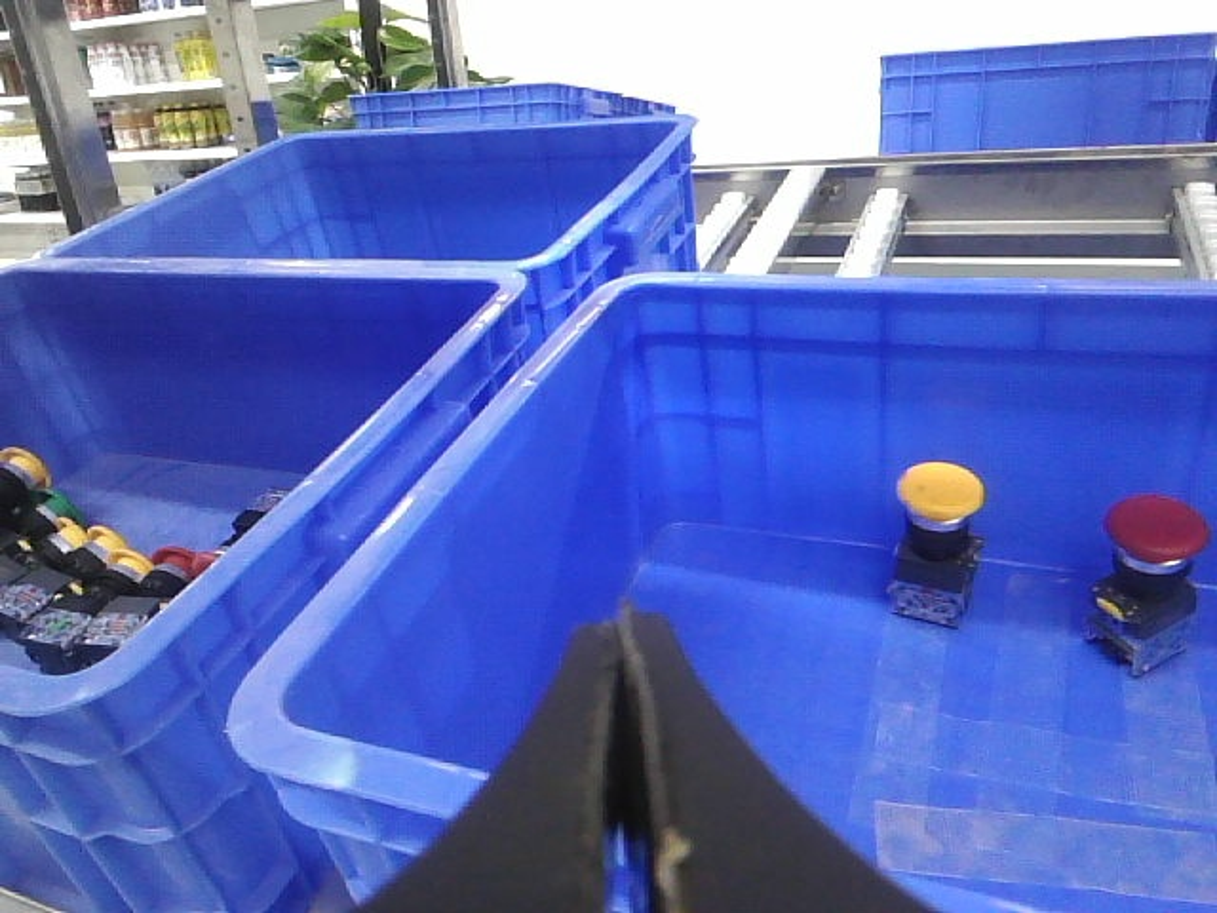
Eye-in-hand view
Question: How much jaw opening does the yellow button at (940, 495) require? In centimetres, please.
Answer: Around 3.7cm across.

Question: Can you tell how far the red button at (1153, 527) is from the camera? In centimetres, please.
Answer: Roughly 37.9cm from the viewpoint.

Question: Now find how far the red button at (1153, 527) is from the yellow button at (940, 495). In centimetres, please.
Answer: ~8.2cm

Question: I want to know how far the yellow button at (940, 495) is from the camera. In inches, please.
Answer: 16.3in, roughly.

